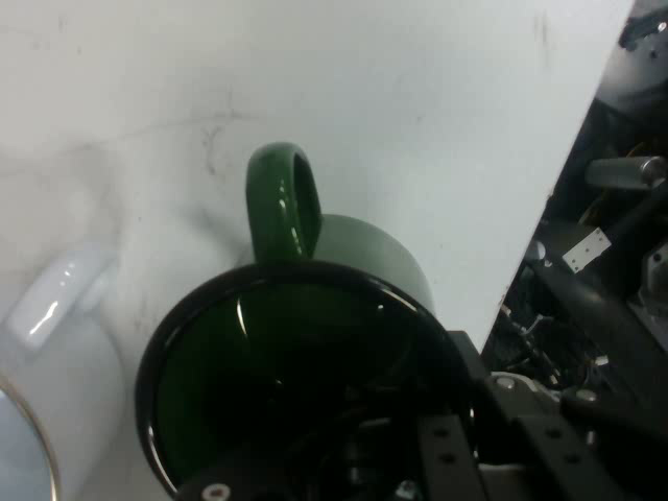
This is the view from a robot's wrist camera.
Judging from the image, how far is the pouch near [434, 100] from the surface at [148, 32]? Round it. Not in the image
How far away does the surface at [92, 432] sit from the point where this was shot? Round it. Around 26 centimeters
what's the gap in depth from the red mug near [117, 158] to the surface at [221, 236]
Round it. Can't see any red mug
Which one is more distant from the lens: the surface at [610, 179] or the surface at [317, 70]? The surface at [610, 179]
